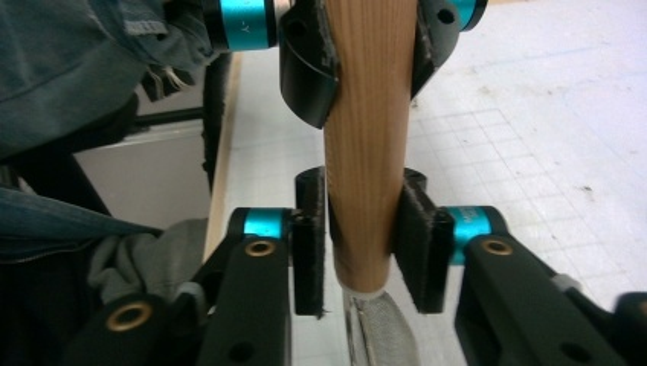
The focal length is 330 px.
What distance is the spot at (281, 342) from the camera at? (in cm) I'd estimate 4.6 cm.
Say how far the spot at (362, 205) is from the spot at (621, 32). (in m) Estimated: 0.445 m.
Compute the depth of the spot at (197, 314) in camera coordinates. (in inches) That's 2.4 in.
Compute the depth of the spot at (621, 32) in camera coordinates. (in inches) It's 14.0 in away.
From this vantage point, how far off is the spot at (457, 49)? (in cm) It's 37.0 cm away.
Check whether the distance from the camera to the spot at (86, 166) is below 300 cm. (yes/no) Yes
